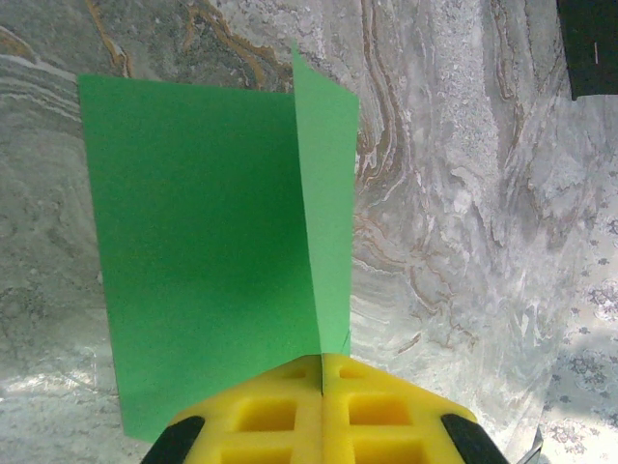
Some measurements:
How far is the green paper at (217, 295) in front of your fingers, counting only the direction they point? approx. 2.5 centimetres
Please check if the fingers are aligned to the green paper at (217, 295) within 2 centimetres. no
